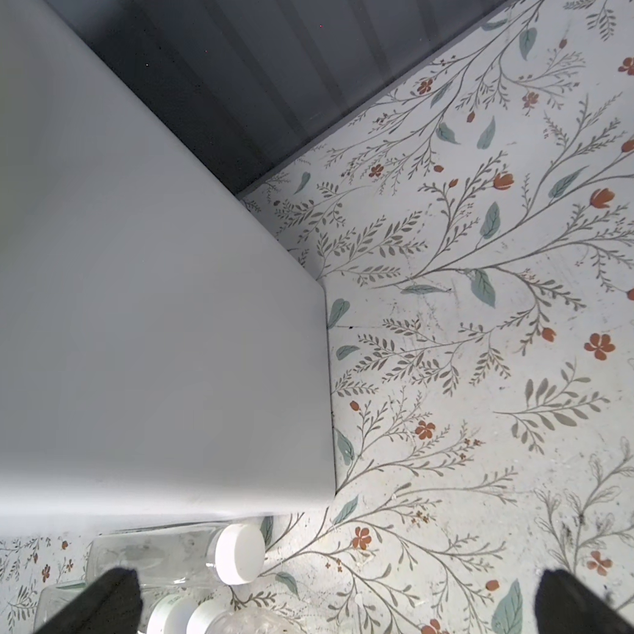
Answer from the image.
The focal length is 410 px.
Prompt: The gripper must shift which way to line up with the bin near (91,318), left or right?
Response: left

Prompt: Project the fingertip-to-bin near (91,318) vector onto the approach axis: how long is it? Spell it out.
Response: ten centimetres

